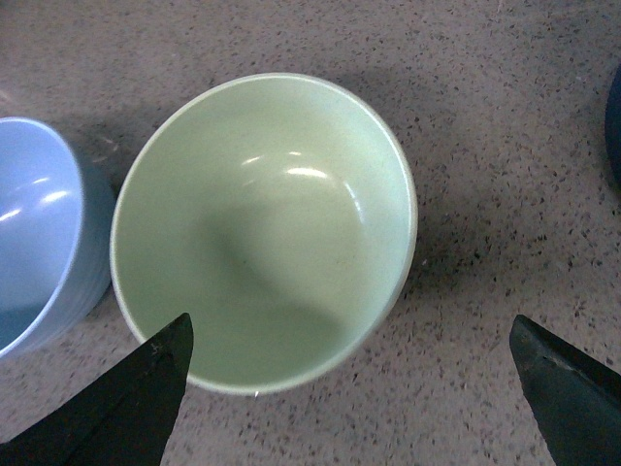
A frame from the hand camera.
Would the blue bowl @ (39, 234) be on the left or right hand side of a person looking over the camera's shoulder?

left

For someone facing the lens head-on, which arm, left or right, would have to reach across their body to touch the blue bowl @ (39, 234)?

left

